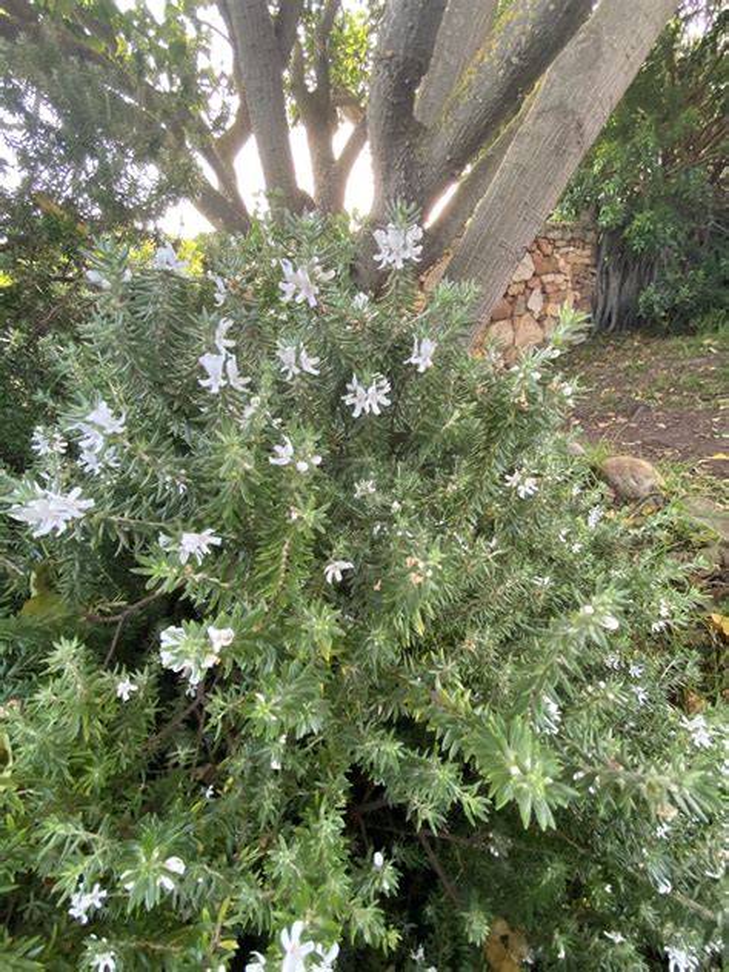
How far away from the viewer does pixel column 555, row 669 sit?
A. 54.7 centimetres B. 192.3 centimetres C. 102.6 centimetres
C

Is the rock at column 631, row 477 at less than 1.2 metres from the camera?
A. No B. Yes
A

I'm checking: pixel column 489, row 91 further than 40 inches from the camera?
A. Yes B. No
A

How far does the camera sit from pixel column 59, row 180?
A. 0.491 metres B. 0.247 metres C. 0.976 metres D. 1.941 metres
D

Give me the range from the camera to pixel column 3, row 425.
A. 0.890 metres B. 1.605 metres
B

